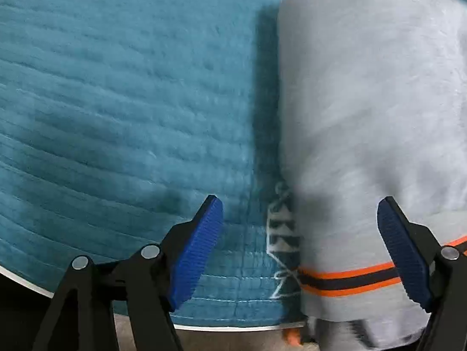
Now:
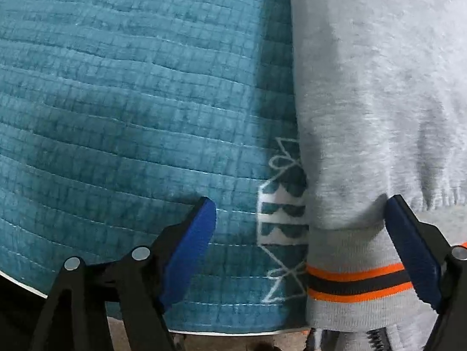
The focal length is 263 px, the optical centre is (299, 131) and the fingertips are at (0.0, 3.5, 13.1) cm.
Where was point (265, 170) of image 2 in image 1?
[269, 193]
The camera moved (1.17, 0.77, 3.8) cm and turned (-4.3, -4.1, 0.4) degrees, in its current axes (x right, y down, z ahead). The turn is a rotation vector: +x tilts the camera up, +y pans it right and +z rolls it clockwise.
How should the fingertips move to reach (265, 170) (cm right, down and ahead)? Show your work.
Same point in image 1: (269, 193)
Lens distortion: small
Without the rotation = (269, 193) rotated by (4.3, 4.1, -0.4) degrees = (289, 172)
Shift in x = 289 − 265 = 24 px
Pixels from centre = 289 − 299 = -10 px
Depth = (focal length × move right − pixels from centre × move ahead) ÷ shift = (263 × 1.17 − (-10) × 3.8) ÷ 24 = (307.71 − (-38)) ÷ 24 = 345.71 ÷ 24 = 14.4 cm
Right of the camera = (x − centre x) × depth ÷ focal length = (265 − 299) × 14.4 ÷ 263 = -1.9 cm
Down from the camera = (y − centre y) × depth ÷ focal length = (170 − 131) × 14.4 ÷ 263 = 2.1 cm
From the fingertips = (right, down, depth) − fingertips = (-1.9, 2.1, 14.4) − (0.0, 3.5, 13.1) = (-1.9, -1.4, 1.3) cm
Between the fingers? no
